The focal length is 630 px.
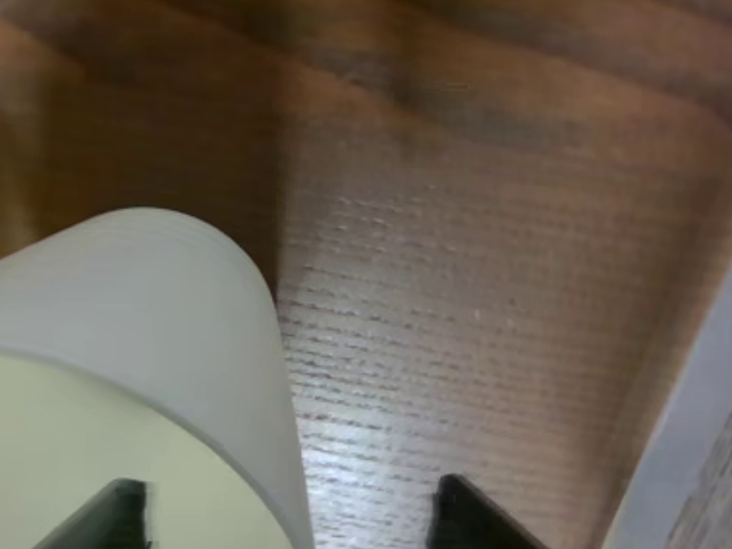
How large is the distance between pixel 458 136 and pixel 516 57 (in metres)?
0.019

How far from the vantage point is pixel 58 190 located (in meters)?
0.132

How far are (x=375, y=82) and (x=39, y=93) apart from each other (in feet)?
0.231

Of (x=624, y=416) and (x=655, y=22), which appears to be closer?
(x=655, y=22)

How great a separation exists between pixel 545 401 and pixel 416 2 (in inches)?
3.91

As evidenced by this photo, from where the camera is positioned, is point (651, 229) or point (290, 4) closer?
point (290, 4)

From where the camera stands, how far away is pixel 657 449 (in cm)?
16.9

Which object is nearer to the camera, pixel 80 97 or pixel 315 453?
pixel 80 97

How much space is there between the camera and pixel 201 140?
0.131 meters

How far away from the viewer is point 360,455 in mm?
166

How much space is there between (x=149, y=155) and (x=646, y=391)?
0.132m

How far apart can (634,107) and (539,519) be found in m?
0.109

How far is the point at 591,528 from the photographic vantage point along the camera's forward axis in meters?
0.182

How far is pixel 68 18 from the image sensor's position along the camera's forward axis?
120 millimetres

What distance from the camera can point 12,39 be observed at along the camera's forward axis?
0.393 feet

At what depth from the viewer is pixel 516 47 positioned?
0.131 meters

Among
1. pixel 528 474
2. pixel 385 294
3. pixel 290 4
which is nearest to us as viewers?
pixel 290 4

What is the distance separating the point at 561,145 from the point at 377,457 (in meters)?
0.088

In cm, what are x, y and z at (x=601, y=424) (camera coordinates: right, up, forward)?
(5.9, -3.8, 16.8)

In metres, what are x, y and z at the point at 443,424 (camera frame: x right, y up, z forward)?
(0.019, -0.038, 0.164)

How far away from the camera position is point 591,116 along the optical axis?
5.45 inches

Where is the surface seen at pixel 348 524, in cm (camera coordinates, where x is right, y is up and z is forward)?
(-0.5, -7.0, 17.4)

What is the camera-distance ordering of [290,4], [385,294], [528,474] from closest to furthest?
[290,4] → [385,294] → [528,474]
